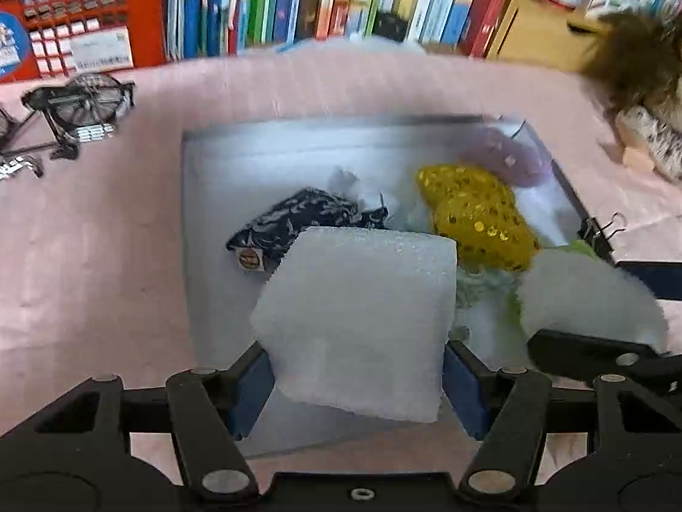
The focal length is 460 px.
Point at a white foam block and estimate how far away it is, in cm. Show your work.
Position in the image: (352, 319)
Edges: (257, 303), (448, 333)
Span in pixels = sqrt((448 - 257)^2 + (333 - 303)^2) = 193 px
Real span: about 6.1 cm
Depth = focal length * real span / span in pixels = 460 * 6.1 / 193 = 14.5 cm
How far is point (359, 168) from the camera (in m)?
0.349
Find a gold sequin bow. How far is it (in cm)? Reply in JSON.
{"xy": [473, 210], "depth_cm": 26.7}
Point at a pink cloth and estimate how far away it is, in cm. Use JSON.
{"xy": [1, 308], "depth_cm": 22.7}
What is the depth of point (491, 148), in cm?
33.5
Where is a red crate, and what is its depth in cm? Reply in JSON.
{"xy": [92, 6], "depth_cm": 30.4}
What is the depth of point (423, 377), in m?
0.137
